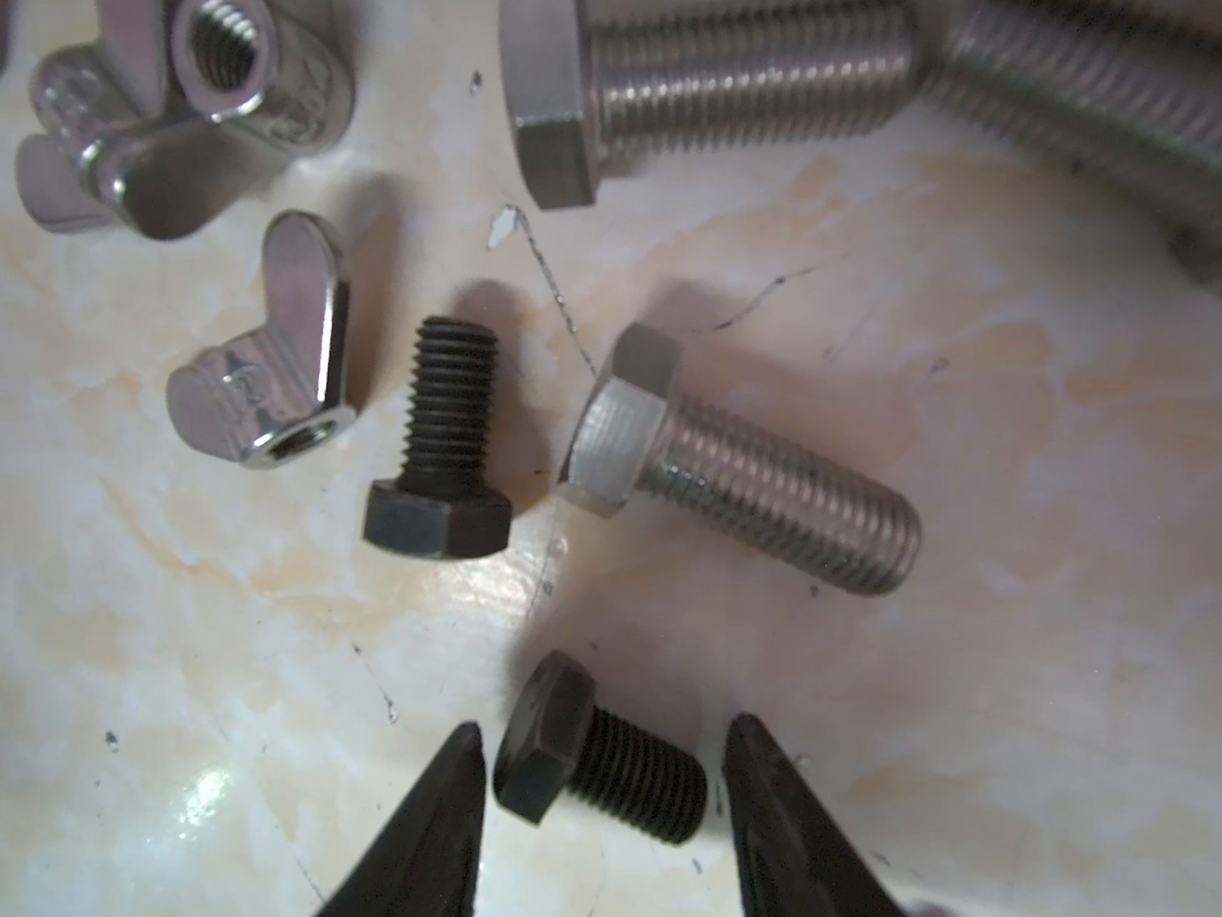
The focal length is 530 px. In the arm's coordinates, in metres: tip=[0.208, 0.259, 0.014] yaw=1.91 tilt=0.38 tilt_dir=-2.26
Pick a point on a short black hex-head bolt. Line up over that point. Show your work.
Short black hex-head bolt: at (604, 776)
Going straight down, the gripper lands at: (613, 759)
Error right in the picture ≈ -0.001 m
Error up in the picture ≈ 0.000 m
Picture right, in the arm's axes = (cos(yaw), sin(yaw)) = (cos(1.91), sin(1.91)) = (-0.333, 0.943)
Picture up, in the arm's axes = (-sin(yaw), cos(yaw)) = (-0.943, -0.333)
Move = error right * picture right + error up * picture up = -0.001 * (-0.333, 0.943) + 0.000 * (-0.943, -0.333) = (0.000, -0.001) m
New position = tip + move = (0.208, 0.259) + (0.000, -0.001) = (0.208, 0.258) m
Distance to move = sqrt(0.000^2 + (-0.001)^2) = 0.001 m
Lined up to begin with (within 0.02 m)? 0.001 < 0.02, so yes
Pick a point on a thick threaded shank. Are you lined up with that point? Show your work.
Thick threaded shank: at (746, 485)
Going straight down, the gripper lands at: (613, 759)
Error right in the picture ≈ 0.020 m
Error up in the picture ≈ 0.049 m
Picture right, in the arm's axes = (cos(yaw), sin(yaw)) = (cos(1.91), sin(1.91)) = (-0.333, 0.943)
Picture up, in the arm's axes = (-sin(yaw), cos(yaw)) = (-0.943, -0.333)
Move = error right * picture right + error up * picture up = 0.020 * (-0.333, 0.943) + 0.049 * (-0.943, -0.333) = (-0.053, 0.003) m
New position = tip + move = (0.208, 0.259) + (-0.053, 0.003) = (0.155, 0.262) m
Distance to move = sqrt((-0.053)^2 + 0.003^2) = 0.053 m
Lined up (within 0.02 m)? 0.053 >= 0.02, so no
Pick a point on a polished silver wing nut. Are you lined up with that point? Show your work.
Polished silver wing nut: at (266, 387)
Going straight down, the gripper lands at: (613, 759)
Error right in the picture ≈ -0.054 m
Error up in the picture ≈ 0.061 m
Picture right, in the arm's axes = (cos(yaw), sin(yaw)) = (cos(1.91), sin(1.91)) = (-0.333, 0.943)
Picture up, in the arm's axes = (-sin(yaw), cos(yaw)) = (-0.943, -0.333)
Move = error right * picture right + error up * picture up = -0.054 * (-0.333, 0.943) + 0.061 * (-0.943, -0.333) = (-0.040, -0.071) m
New position = tip + move = (0.208, 0.259) + (-0.040, -0.071) = (0.168, 0.188) m
Distance to move = sqrt((-0.040)^2 + (-0.071)^2) = 0.081 m
Lined up (within 0.02 m)? 0.081 >= 0.02, so no
